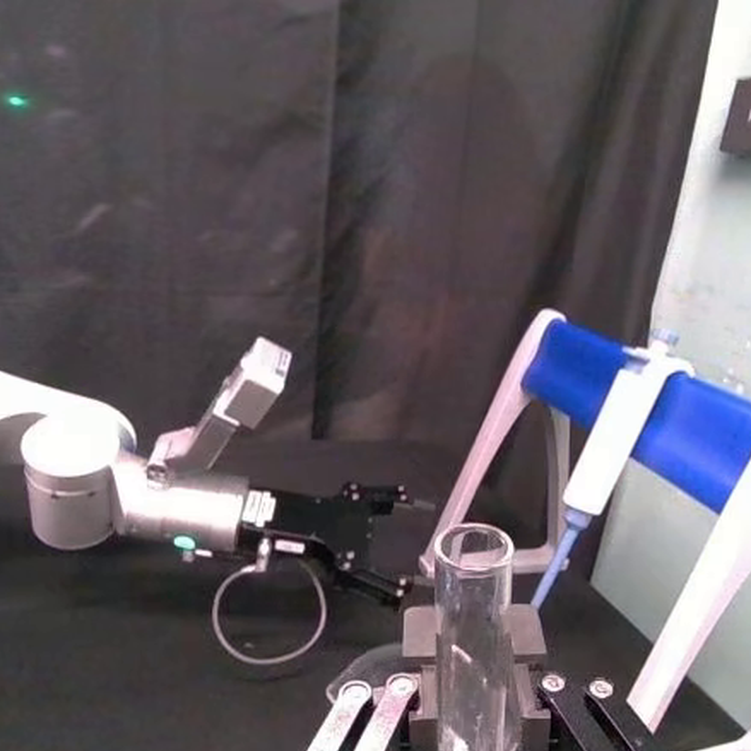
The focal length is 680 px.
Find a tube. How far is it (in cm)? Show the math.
Position in the image: (474, 633)
Edge pixels: (435, 647), (512, 645)
Size in pixels = √((512 − 435)² + (647 − 645)²) = 77 px
Real size ≈ 1.6 cm
Distance = focal length × real size ÷ size in pixels = 680 × 1.6 ÷ 77 = 14.1 cm
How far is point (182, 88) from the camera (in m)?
0.740
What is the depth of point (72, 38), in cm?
69.8
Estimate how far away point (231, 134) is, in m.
0.771
